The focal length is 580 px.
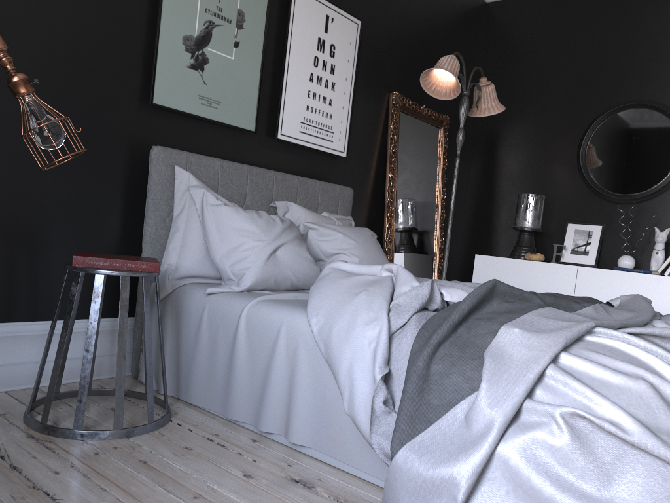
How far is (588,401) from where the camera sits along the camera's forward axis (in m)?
1.62

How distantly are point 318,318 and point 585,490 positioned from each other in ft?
3.90

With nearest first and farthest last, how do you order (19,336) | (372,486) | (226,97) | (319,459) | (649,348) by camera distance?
(649,348)
(372,486)
(319,459)
(19,336)
(226,97)

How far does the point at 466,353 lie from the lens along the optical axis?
1900 mm

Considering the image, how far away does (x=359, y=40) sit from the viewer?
177 inches

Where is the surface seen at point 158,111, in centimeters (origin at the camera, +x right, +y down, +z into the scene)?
(-100, -86, 329)

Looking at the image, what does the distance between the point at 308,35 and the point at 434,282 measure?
2.44 meters

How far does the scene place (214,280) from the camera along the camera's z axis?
3140 millimetres

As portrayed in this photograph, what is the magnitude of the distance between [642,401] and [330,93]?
129 inches

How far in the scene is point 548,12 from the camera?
18.7ft

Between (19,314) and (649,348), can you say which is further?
(19,314)

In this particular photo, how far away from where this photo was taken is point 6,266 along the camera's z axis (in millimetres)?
2761

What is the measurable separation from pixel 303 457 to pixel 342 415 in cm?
27

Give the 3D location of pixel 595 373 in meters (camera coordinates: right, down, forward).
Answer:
(0.77, 0.33, 1.71)

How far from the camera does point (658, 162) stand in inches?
198

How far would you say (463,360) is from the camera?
1.87 metres

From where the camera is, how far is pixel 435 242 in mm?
5601

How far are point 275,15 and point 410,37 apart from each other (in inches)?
65.6

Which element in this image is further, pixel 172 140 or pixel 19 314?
pixel 172 140

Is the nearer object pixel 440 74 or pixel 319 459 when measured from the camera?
pixel 319 459

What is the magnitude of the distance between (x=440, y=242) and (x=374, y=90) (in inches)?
64.2

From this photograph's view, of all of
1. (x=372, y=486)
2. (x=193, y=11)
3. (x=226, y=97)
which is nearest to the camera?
(x=372, y=486)

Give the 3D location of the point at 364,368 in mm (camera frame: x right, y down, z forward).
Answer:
(106, 373, 2058)
